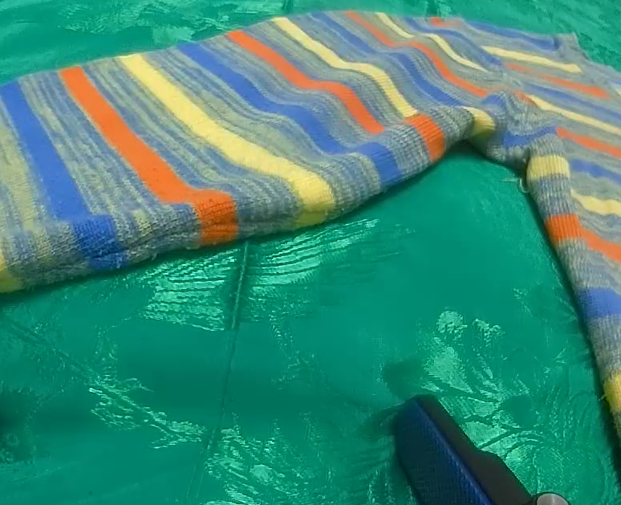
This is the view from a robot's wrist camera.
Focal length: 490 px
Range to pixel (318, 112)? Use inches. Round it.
6
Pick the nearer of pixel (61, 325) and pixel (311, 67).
pixel (61, 325)
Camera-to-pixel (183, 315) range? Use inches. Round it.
4
